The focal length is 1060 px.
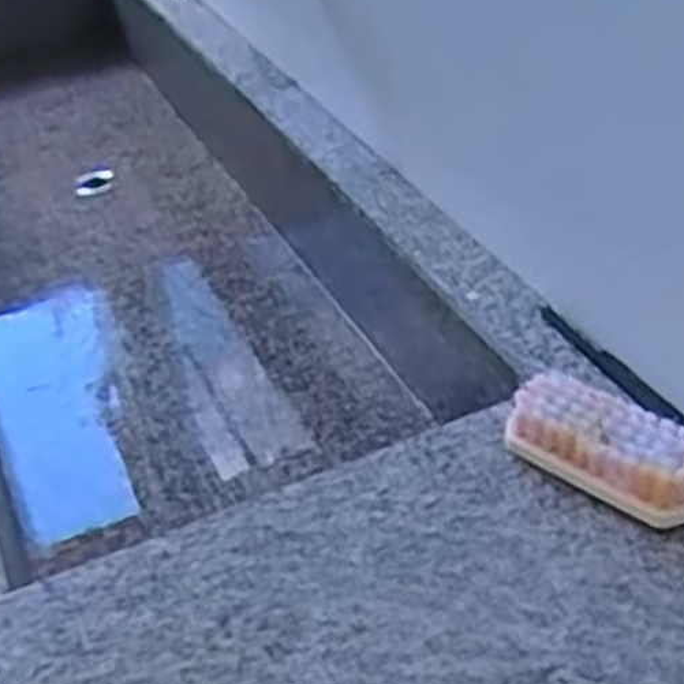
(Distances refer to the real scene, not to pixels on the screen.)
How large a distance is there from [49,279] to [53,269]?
0.025 meters

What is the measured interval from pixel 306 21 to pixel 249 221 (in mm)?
326

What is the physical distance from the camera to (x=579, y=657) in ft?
1.651

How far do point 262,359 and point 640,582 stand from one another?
0.563 meters

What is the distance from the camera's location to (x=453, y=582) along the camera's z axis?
543 mm

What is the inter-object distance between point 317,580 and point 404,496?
7.3 centimetres

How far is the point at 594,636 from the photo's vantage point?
1.677 feet

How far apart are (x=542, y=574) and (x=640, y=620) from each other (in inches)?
2.06

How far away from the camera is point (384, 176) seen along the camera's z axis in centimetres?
87.4

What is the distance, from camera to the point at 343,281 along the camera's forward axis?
43.01 inches

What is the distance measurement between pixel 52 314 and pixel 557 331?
0.642 meters

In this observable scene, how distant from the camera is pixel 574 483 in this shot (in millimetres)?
583

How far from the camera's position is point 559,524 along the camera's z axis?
568 millimetres

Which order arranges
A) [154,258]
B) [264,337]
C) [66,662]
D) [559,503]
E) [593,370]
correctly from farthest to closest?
[154,258]
[264,337]
[593,370]
[559,503]
[66,662]

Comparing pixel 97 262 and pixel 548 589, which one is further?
pixel 97 262

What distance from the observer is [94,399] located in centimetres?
100.7

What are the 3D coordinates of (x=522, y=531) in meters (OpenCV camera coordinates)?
(0.095, 0.100, 0.567)

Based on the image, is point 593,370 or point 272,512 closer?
point 272,512

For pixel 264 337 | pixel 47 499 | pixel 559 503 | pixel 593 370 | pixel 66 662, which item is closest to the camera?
pixel 66 662

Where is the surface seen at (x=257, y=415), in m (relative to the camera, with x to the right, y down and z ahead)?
(-0.077, 0.067, 0.970)

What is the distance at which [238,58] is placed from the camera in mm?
1072

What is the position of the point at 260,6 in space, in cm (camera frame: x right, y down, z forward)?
(-7.2, -29.7, 93.0)
